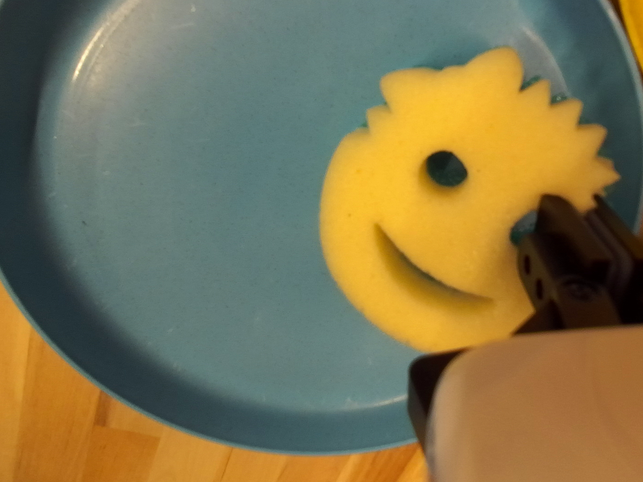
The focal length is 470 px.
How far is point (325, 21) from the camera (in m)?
0.167
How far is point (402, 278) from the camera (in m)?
0.170
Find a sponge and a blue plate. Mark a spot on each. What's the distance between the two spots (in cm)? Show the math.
Sponge: pixel (480, 213), depth ≈ 15.3 cm
Blue plate: pixel (177, 223), depth ≈ 20.0 cm
Gap across the image ≈ 11.8 cm
Depth gap = 20.0 − 15.3 = 4.7 cm
Total distance = √(gap across the image² + depth gap²) = √(11.8² + 4.7²) = 12.7 cm
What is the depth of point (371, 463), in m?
0.286
